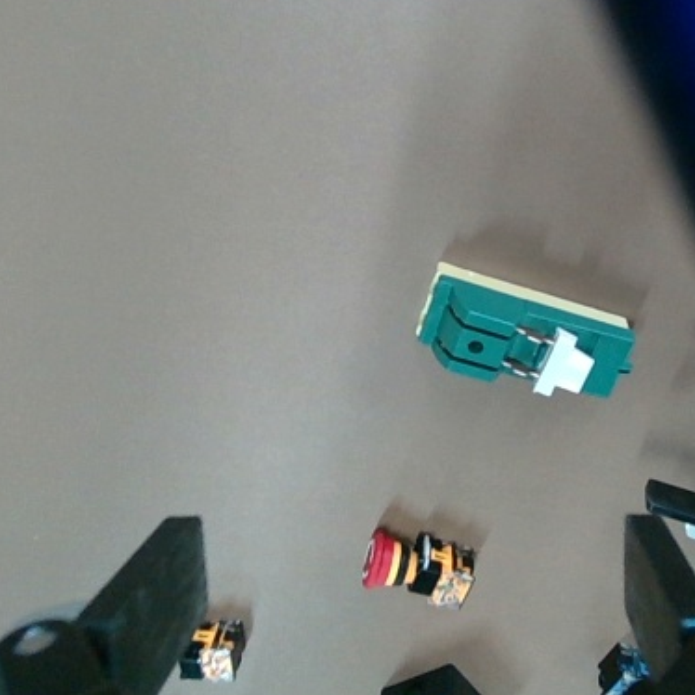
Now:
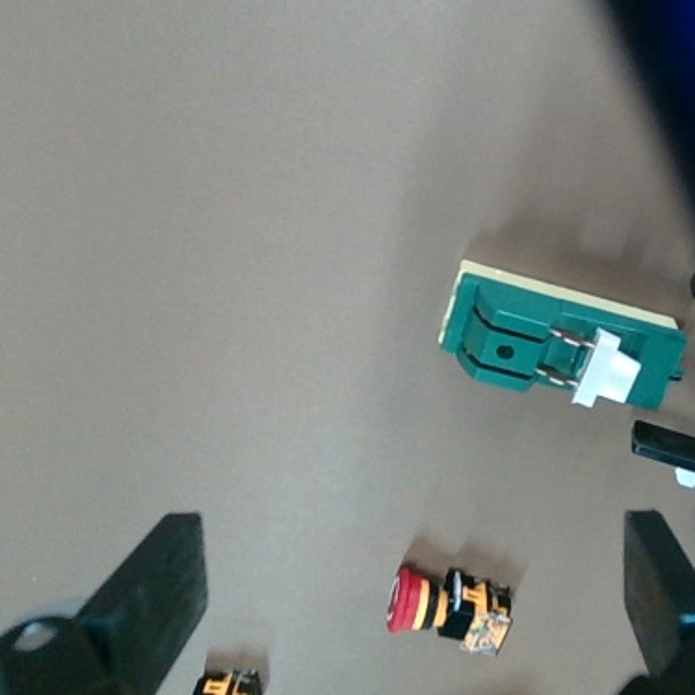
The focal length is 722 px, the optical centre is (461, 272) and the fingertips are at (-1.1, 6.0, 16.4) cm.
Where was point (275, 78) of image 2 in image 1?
[272, 88]
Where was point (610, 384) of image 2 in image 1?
[567, 376]
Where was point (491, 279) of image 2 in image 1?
[464, 281]
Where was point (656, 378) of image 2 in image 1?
[608, 371]
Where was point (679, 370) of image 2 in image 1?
[629, 364]
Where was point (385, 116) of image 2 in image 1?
[373, 127]
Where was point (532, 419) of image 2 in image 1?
[497, 404]
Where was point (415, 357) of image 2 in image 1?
[394, 347]
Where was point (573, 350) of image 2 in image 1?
[535, 346]
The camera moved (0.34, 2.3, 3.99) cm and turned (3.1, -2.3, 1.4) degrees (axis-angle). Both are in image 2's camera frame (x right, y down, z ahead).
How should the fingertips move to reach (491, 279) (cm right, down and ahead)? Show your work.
In image 1: (464, 281)
Lens distortion: small
Corrected for the turn = (464, 281) rotated by (-3.1, 2.3, -1.4) degrees = (494, 320)
Parallax in y = 320 − 279 = 41 px
Pixels from centre = 320 − 272 = 48 px
Depth = (focal length × move down − pixels from centre × move ahead) / parallax = (722 × 2.3 − 48 × 3.99) / 41 = (1660.6 − 191.52) / 41 = 1469.08 / 41 = 35.8 cm
Right of the camera = (x − centre x) × depth / focal length = (491 − 461) × 35.8 / 722 = 1.5 cm
Down from the camera = (y − centre y) × depth / focal length = (279 − 272) × 35.8 / 722 = 0.3 cm
From the fingertips = (right, down, depth) − fingertips = (1.5, 0.3, 35.8) − (-1.1, 6.0, 16.4) = (2.6, -5.7, 19.4) cm
Would the fingertips close on that exact spot? no
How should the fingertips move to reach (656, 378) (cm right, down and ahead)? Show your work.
In image 1: (608, 371)
Lens distortion: small
Corrected for the turn = (608, 371) rotated by (-3.1, 2.3, -1.4) degrees = (643, 408)
Parallax in y = 408 − 378 = 30 px
Pixels from centre = 408 − 272 = 136 px
Depth = (focal length × move down − pixels from centre × move ahead) / parallax = (722 × 2.3 − 136 × 3.99) / 30 = (1660.6 − 542.64) / 30 = 1117.96 / 30 = 37.3 cm
Right of the camera = (x − centre x) × depth / focal length = (656 − 461) × 37.3 / 722 = 10.1 cm
Down from the camera = (y − centre y) × depth / focal length = (378 − 272) × 37.3 / 722 = 5.5 cm
From the fingertips = (right, down, depth) − fingertips = (10.1, 5.5, 37.3) − (-1.1, 6.0, 16.4) = (11.2, -0.5, 20.9) cm
Would the fingertips close on that exact spot? no
